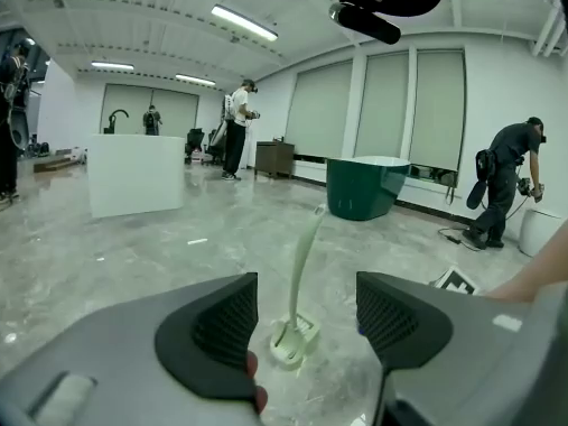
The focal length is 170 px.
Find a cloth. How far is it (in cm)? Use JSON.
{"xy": [234, 130], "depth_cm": 248.5}
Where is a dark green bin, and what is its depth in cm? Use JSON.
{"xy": [364, 188], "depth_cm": 133.2}
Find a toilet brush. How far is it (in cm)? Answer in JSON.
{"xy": [295, 332], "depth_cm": 33.1}
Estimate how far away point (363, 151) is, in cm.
277.0
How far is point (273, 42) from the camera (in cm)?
269.3
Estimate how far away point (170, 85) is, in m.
4.157
